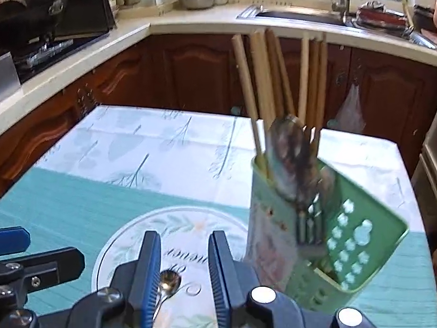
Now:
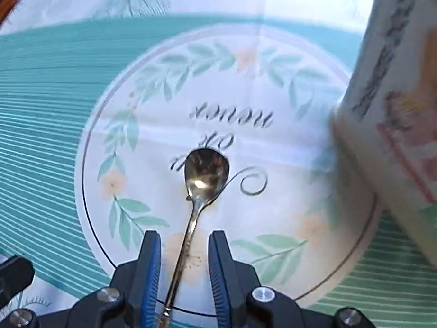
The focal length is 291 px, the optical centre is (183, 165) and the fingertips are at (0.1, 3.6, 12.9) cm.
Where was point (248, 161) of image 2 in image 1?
[192, 279]
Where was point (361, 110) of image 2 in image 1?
[250, 254]
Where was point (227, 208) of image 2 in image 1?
[178, 300]
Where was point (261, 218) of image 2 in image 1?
[196, 306]
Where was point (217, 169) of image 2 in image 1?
[175, 280]
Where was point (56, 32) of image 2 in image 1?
[83, 183]
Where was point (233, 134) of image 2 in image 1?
[186, 265]
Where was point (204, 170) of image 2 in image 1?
[168, 280]
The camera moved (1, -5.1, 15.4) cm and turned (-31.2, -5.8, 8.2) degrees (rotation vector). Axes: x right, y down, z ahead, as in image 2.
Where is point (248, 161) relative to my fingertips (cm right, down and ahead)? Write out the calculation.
Match in image 1: (192, 279)
Lens distortion: too large to triangulate
Depth: about 16.8 cm
Right of the camera = (x - centre x) * depth / focal length = (248 - 183) * 16.8 / 291 = 3.8 cm
Down from the camera = (y - centre y) * depth / focal length = (161 - 165) * 16.8 / 291 = -0.2 cm
From the fingertips = (right, down, depth) - fingertips = (3.8, -0.2, 16.8) - (0.1, 3.6, 12.9) = (3.7, -3.8, 3.9) cm
Would the fingertips close on that exact spot? no
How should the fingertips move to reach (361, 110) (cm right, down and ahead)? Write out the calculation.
Match in image 1: (250, 254)
Lens distortion: too large to triangulate
Depth: about 12.8 cm
Right of the camera: about 9.2 cm
Down from the camera: about -2.8 cm
From the fingertips = (right, down, depth) - fingertips = (9.2, -2.8, 12.8) - (0.1, 3.6, 12.9) = (9.1, -6.4, -0.1) cm
Would the fingertips close on that exact spot? no
